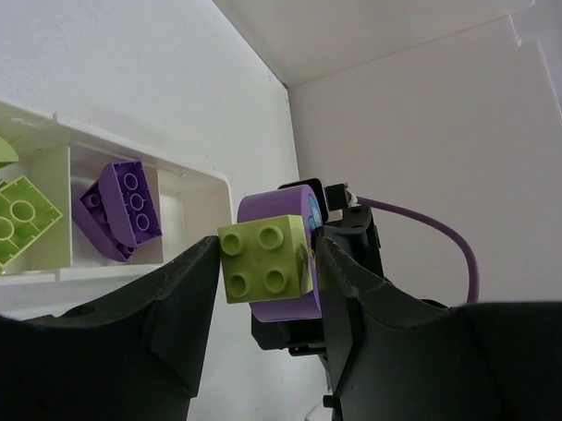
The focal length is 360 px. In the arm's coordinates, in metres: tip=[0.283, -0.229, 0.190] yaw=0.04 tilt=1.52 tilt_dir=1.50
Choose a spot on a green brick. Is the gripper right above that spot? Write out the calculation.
Green brick: at (20, 212)
Going straight down, the gripper lands at: (272, 244)
Gap right in the picture ≈ -0.027 m
Gap up in the picture ≈ 0.037 m
Picture right, in the arm's axes = (cos(yaw), sin(yaw)) = (cos(0.04), sin(0.04)) = (0.999, 0.040)
Picture up, in the arm's axes = (-sin(yaw), cos(yaw)) = (-0.040, 0.999)
Move = gap right · picture right + gap up · picture up = -0.027 · (0.999, 0.040) + 0.037 · (-0.040, 0.999) = (-0.028, 0.036) m
Target = tip + move = (0.283, -0.229) + (-0.028, 0.036) = (0.255, -0.193) m
Length of the move = √((-0.028)² + 0.036²) = 0.046 m
Lined up (within 0.02 m)? 0.046 ≥ 0.02, so no
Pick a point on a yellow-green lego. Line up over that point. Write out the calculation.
Yellow-green lego: at (264, 263)
Going straight down, the gripper lands at: (272, 244)
Gap right in the picture ≈ -0.005 m
Gap up in the picture ≈ -0.011 m
Picture right, in the arm's axes = (cos(yaw), sin(yaw)) = (cos(0.04), sin(0.04)) = (0.999, 0.040)
Picture up, in the arm's axes = (-sin(yaw), cos(yaw)) = (-0.040, 0.999)
Move = gap right · picture right + gap up · picture up = -0.005 · (0.999, 0.040) + (-0.011) · (-0.040, 0.999) = (-0.005, -0.011) m
Target = tip + move = (0.283, -0.229) + (-0.005, -0.011) = (0.278, -0.240) m
Length of the move = √((-0.005)² + (-0.011)²) = 0.012 m
Lined up to begin with (within 0.02 m)? 0.012 < 0.02, so yes
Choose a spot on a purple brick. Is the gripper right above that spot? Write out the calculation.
Purple brick: at (128, 201)
Going straight down, the gripper lands at: (272, 244)
Gap right in the picture ≈ 0.035 m (measured in the arm's xy plane; from this camera angle, the point appears left of the landing spot)
Gap up in the picture ≈ 0.079 m
Picture right, in the arm's axes = (cos(yaw), sin(yaw)) = (cos(0.04), sin(0.04)) = (0.999, 0.040)
Picture up, in the arm's axes = (-sin(yaw), cos(yaw)) = (-0.040, 0.999)
Move = gap right · picture right + gap up · picture up = 0.035 · (0.999, 0.040) + 0.079 · (-0.040, 0.999) = (0.032, 0.080) m
Target = tip + move = (0.283, -0.229) + (0.032, 0.080) = (0.315, -0.149) m
Length of the move = √(0.032² + 0.080²) = 0.086 m
Lined up (within 0.02 m)? 0.086 ≥ 0.02, so no
